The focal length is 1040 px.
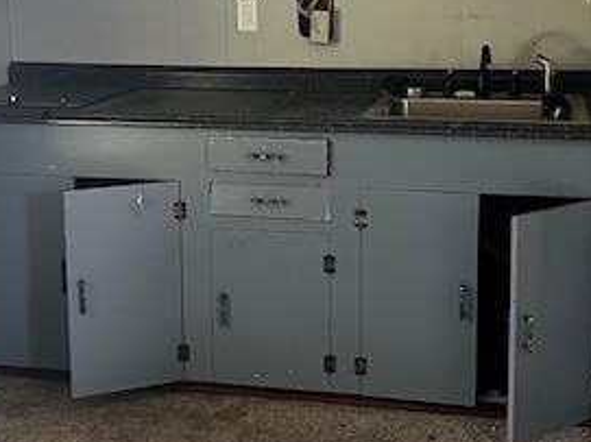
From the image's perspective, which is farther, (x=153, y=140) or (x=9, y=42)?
(x=9, y=42)

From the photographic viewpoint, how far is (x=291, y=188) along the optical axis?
3052 mm

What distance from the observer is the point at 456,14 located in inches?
134

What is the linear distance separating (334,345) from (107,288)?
693 millimetres

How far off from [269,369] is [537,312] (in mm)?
857

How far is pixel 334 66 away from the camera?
3523 mm

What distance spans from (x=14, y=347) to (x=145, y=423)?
564mm

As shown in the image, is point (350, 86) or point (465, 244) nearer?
point (465, 244)

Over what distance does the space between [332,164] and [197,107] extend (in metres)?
0.50

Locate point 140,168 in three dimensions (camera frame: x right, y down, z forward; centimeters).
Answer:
(-47, -16, 315)

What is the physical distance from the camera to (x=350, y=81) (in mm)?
3516

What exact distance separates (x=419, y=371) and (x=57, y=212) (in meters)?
1.21

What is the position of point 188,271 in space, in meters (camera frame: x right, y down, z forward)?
(-0.32, 0.15, 3.18)

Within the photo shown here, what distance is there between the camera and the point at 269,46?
3555 millimetres

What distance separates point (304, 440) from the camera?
2.98 metres

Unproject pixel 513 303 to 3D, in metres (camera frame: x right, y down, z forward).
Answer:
(0.57, 0.22, 2.74)

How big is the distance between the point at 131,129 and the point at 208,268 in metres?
0.48

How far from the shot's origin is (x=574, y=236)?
9.21 ft

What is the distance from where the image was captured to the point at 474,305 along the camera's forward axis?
9.86 feet

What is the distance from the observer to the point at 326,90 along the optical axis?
354 centimetres

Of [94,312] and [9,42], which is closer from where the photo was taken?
[94,312]
